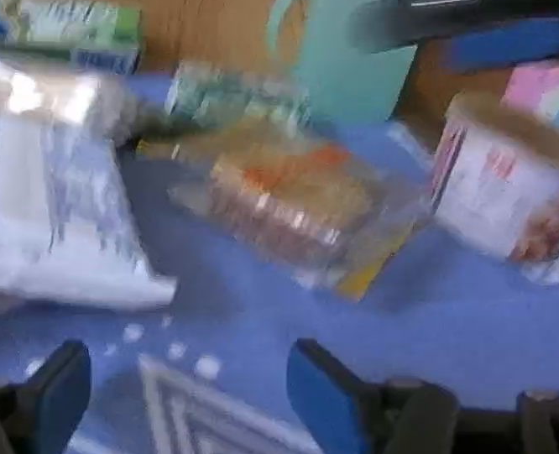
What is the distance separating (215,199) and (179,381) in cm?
8.2

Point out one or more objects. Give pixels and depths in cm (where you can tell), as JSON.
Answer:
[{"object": "white plastic packet", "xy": [33, 195], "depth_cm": 17.7}, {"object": "blue tablecloth", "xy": [184, 312]}]

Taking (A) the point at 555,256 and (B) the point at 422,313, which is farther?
(A) the point at 555,256

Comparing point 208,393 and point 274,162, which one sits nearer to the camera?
point 208,393

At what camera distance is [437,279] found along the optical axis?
10.23 inches

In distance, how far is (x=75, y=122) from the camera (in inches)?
8.90

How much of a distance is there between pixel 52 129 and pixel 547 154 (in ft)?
0.742

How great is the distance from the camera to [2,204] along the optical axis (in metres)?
0.166

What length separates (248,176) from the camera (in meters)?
0.234

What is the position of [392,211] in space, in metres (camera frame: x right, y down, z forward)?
(0.047, -0.006, 0.254)

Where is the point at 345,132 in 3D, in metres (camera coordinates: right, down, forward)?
(0.040, -0.057, 0.374)

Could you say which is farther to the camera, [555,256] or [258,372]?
[555,256]

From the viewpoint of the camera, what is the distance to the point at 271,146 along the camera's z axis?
0.264m

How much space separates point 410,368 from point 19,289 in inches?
5.24

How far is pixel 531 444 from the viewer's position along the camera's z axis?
0.263 ft

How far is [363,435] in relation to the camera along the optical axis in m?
0.100

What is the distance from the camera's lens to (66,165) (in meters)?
0.201

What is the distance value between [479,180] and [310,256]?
3.90 inches
